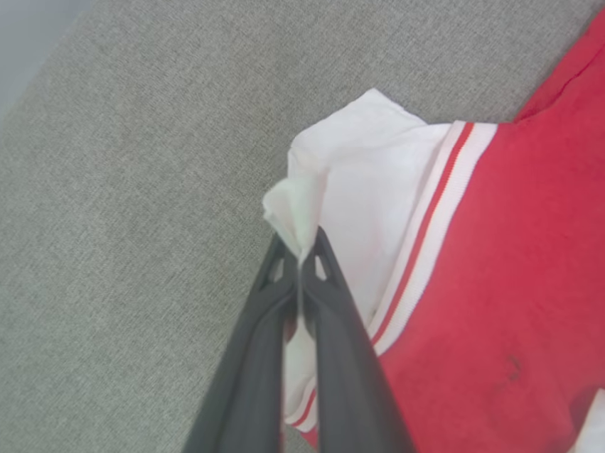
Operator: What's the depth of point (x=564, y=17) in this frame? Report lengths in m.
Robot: about 0.161 meters
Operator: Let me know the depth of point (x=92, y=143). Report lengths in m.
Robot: about 0.197 meters
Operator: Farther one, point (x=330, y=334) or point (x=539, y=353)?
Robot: point (x=539, y=353)
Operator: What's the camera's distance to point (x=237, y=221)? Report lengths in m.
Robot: about 0.182 meters
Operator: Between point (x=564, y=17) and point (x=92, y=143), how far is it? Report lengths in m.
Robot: about 0.261 meters
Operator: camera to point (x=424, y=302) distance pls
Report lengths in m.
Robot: about 0.165 meters
